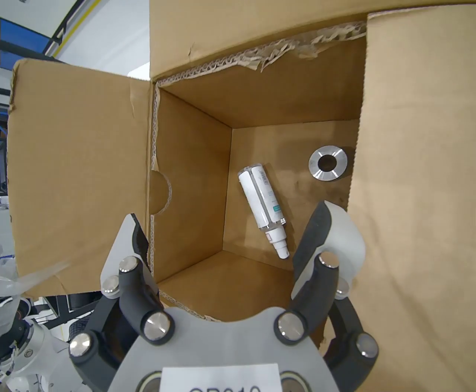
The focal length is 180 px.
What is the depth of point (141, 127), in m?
0.204
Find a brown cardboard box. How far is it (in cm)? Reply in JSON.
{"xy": [162, 153], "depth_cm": 21.6}
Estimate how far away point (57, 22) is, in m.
2.069
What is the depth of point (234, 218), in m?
0.323
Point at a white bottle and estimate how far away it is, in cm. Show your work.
Position in the image: (263, 203)
Opposite edges: (248, 166), (286, 257)
Size in the image = sqrt((286 - 248)^2 + (257 - 166)^2) = 99 px
Physical size: about 13.9 cm
Distance from the camera = focal length * physical size / size in the image = 180 * 13.9 / 99 = 25.3 cm
